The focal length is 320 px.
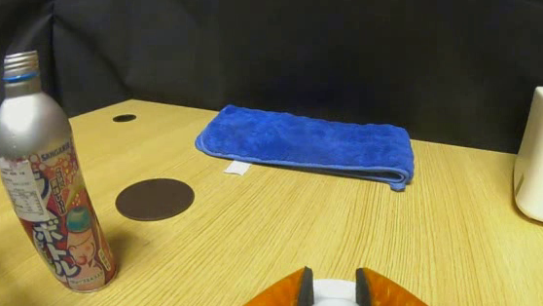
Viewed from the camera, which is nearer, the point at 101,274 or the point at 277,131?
the point at 101,274

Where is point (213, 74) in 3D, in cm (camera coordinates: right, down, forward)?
(-12.7, -18.4, 63.3)

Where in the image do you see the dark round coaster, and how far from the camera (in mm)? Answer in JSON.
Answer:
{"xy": [155, 200], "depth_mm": 346}

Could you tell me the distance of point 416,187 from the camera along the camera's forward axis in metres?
0.366

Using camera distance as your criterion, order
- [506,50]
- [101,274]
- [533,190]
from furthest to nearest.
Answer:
[506,50] → [533,190] → [101,274]

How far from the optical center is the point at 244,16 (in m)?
0.532

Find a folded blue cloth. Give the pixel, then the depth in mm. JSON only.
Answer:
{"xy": [309, 144], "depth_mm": 467}

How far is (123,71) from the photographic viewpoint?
2.538 feet

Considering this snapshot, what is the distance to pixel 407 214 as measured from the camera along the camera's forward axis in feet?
1.016

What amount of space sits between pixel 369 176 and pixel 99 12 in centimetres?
87.2

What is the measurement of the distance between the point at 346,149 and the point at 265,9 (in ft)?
1.055

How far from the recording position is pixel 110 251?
217 mm

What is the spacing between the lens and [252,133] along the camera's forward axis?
49.9cm

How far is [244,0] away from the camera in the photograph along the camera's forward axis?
0.517 meters

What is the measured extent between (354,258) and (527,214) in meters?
0.218

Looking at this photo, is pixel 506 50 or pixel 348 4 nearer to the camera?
pixel 506 50

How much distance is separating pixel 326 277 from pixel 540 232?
0.248 metres

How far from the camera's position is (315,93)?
1.806 ft

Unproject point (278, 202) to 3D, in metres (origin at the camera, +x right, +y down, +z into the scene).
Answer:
(0.007, 0.063, 0.347)
